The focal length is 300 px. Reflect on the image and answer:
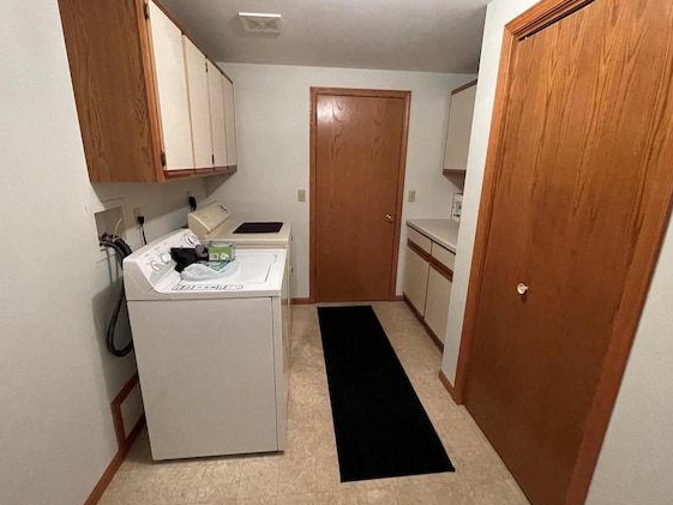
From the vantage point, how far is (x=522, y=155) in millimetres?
1304

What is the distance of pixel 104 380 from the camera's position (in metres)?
1.36

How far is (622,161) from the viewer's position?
2.96ft

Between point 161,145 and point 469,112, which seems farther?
point 469,112

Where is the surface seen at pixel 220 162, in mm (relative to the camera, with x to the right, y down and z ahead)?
(-814, -633, 2051)

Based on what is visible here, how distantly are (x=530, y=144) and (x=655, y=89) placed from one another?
1.46 ft

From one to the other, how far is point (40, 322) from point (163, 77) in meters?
1.03

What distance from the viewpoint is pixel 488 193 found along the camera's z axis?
1.52 m

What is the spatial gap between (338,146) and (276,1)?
52.4 inches

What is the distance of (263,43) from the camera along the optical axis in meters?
2.00

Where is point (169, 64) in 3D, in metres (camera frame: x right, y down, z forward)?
(-0.73, -0.82, 1.26)

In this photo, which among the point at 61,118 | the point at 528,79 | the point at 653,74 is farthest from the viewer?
the point at 528,79

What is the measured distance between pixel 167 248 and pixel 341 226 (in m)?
1.74

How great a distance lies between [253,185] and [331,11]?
1543 millimetres

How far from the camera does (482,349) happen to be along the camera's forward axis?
1.66 m

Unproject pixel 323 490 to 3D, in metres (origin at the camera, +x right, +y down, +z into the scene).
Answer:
(-0.06, 1.07, 1.39)

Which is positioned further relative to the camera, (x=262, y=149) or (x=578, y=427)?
(x=262, y=149)

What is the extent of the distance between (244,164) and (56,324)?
192 cm

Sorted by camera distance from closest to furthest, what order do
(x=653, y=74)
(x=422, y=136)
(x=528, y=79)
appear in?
(x=653, y=74)
(x=528, y=79)
(x=422, y=136)

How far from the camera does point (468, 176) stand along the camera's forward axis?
1.69 metres

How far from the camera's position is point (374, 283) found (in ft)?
10.3

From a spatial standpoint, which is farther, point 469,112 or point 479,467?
point 469,112

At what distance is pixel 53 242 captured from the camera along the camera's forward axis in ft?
3.44
